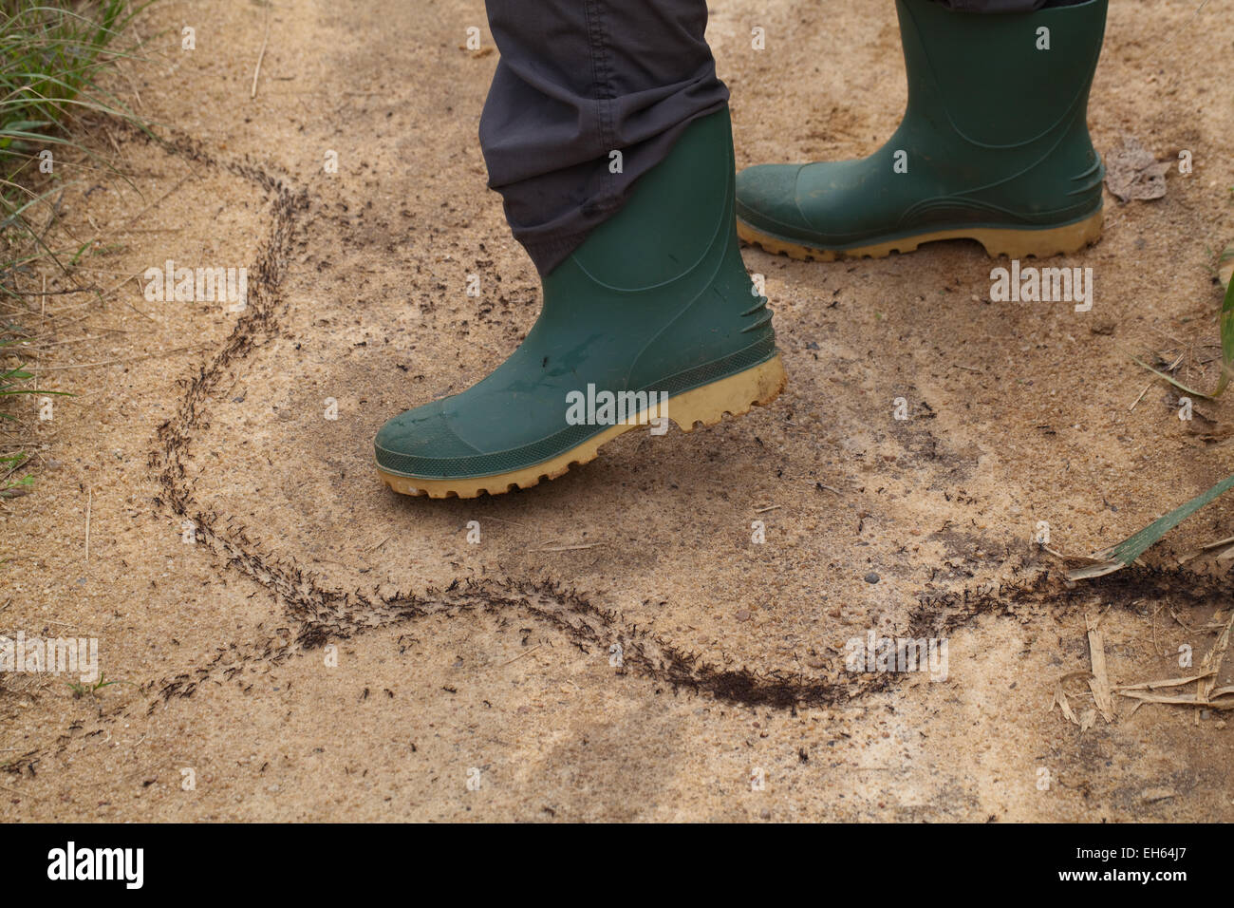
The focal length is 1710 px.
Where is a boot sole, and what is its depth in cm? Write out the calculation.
Position in the image: (581, 454)
Edges: (396, 491), (785, 379)
Size in the image = sqrt((785 - 396)^2 + (491 - 379)^2) = 405 px
Real size ≈ 28.5 cm
Depth = focal length * real size / size in the image = 1710 * 28.5 / 405 = 120.3 cm
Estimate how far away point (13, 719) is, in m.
1.062
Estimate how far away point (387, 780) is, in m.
1.018
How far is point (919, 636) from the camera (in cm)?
109.5
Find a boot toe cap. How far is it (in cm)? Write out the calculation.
Position in the image: (420, 441)
Edges: (374, 448), (474, 447)
Size in the image = sqrt((474 - 374)^2 + (448 - 447)^2) = 100 px
Real size ≈ 7.0 cm
Depth = focal length * real size / size in the image = 1710 * 7.0 / 100 = 119.7 cm
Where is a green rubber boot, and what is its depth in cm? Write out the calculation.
Position in the image: (612, 344)
Edges: (401, 492), (735, 233)
Size in the image = sqrt((735 - 401)^2 + (492 - 233)^2) = 423 px
Real size ≈ 29.4 cm
Depth = focal length * real size / size in the image = 1710 * 29.4 / 423 = 118.9 cm
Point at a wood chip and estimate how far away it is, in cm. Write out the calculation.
Position in the image: (1099, 670)
Edges: (1091, 615), (1107, 722)
Size in the image = sqrt((1107 - 1091)^2 + (722 - 615)^2) = 108 px
Real size ≈ 6.6 cm
Depth = focal length * real size / size in the image = 1710 * 6.6 / 108 = 104.5 cm
